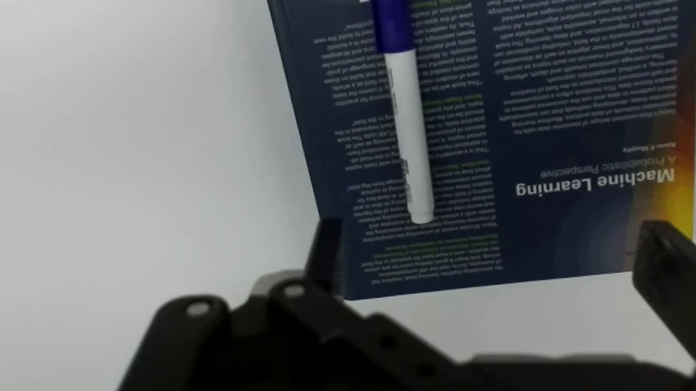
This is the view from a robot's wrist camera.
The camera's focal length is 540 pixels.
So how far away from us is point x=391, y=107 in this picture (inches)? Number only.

11.3

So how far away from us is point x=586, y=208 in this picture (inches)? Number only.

11.6

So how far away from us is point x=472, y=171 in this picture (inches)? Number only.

11.6

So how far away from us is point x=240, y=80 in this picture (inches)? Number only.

13.4

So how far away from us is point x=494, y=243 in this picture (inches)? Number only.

12.3

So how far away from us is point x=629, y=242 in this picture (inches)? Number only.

11.7

